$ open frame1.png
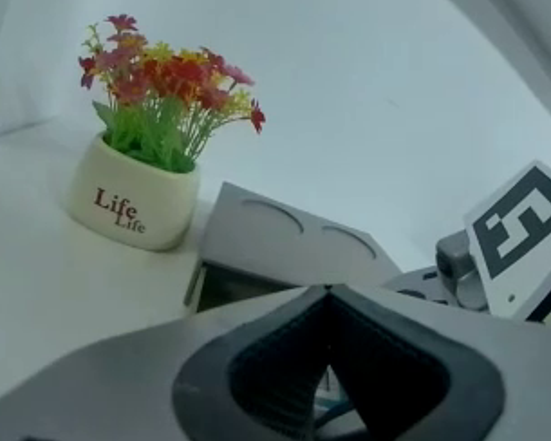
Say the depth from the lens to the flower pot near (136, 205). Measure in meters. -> 0.236 m
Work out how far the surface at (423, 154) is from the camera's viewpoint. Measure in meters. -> 0.566 m
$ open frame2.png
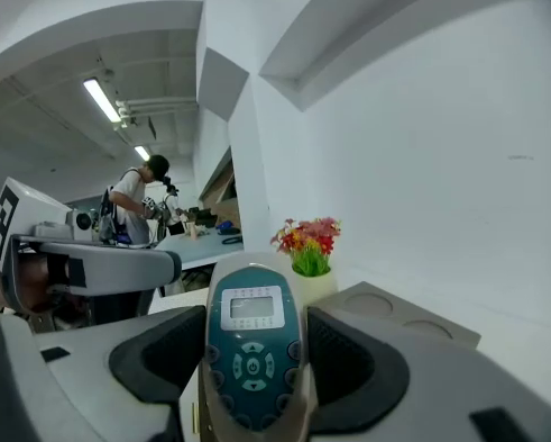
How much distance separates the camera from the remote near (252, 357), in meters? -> 0.081 m
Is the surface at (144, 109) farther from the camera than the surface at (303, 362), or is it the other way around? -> The surface at (144, 109)
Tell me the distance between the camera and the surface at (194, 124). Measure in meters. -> 3.086 m
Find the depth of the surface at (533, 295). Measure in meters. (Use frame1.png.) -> 0.078 m
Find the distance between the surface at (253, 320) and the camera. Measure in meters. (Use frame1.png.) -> 0.087 m
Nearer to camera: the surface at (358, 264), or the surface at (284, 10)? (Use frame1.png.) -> The surface at (358, 264)
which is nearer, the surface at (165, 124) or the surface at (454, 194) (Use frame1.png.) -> The surface at (165, 124)
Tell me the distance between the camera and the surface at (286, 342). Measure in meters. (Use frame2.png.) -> 0.088 m
